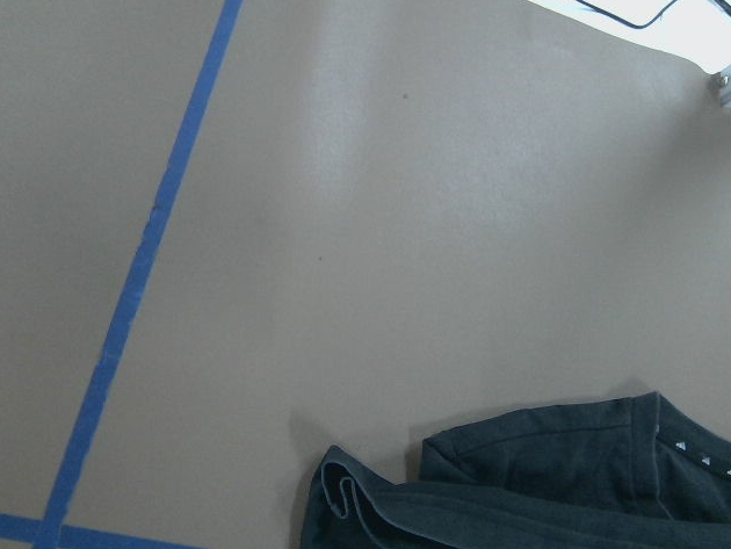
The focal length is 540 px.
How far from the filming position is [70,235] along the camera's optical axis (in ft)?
0.916

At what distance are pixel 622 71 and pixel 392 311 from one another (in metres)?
0.270

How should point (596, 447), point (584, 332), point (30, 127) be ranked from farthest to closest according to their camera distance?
1. point (584, 332)
2. point (596, 447)
3. point (30, 127)

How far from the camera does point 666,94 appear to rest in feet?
1.360

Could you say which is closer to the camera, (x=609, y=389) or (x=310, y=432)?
(x=310, y=432)

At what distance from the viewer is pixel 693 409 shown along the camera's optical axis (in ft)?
1.133

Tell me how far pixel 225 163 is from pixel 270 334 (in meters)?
0.103

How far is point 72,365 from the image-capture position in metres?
0.264

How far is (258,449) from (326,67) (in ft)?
0.765

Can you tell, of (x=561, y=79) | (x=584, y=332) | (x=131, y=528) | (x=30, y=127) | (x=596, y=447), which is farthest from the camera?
(x=561, y=79)

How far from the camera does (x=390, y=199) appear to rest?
33.2 centimetres

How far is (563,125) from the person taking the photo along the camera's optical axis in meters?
0.382

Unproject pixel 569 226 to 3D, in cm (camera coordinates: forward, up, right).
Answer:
(36.0, 3.2, 13.6)

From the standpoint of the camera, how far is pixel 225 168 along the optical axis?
1.016 feet

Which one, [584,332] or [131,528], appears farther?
[584,332]

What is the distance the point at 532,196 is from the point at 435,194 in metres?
0.069

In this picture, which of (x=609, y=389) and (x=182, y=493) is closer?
(x=182, y=493)

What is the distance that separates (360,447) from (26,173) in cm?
22.7

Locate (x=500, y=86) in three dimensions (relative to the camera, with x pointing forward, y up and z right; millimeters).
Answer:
(377, 131, 94)

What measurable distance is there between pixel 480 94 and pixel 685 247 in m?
0.181

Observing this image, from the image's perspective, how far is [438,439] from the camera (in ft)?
0.969

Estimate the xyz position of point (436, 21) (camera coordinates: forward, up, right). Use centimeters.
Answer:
(37.7, 17.6, 5.0)

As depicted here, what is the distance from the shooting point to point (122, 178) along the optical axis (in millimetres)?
294
